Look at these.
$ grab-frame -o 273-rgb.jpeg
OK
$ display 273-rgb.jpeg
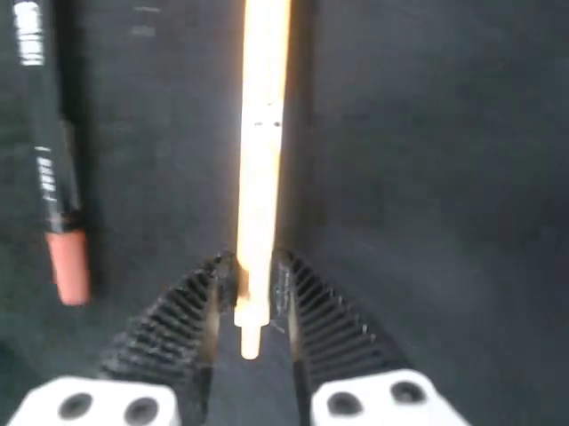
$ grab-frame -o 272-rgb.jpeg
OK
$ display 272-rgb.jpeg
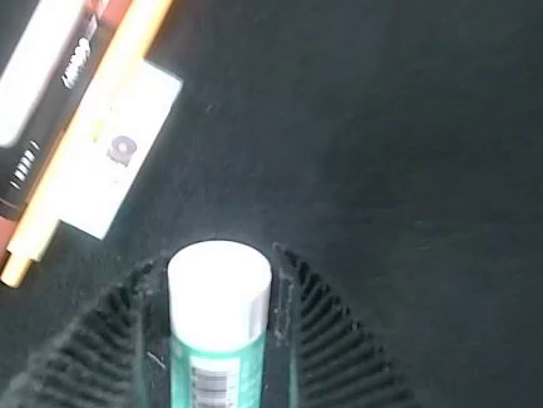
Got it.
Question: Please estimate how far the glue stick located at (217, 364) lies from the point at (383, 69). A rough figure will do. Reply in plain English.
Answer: The distance of the glue stick located at (217, 364) from the point at (383, 69) is about 138 millimeters.

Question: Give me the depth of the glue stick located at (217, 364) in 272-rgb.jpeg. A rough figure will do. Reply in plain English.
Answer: The glue stick located at (217, 364) in 272-rgb.jpeg sits 122 millimeters from the camera.

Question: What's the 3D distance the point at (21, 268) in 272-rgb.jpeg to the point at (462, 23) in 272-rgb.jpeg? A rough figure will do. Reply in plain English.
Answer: distance from the point at (21, 268) in 272-rgb.jpeg to the point at (462, 23) in 272-rgb.jpeg is roughly 187 millimeters

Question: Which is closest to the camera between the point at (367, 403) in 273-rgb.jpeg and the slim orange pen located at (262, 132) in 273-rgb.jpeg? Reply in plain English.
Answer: Of the point at (367, 403) in 273-rgb.jpeg and the slim orange pen located at (262, 132) in 273-rgb.jpeg, the shallower in depth is the point at (367, 403) in 273-rgb.jpeg.

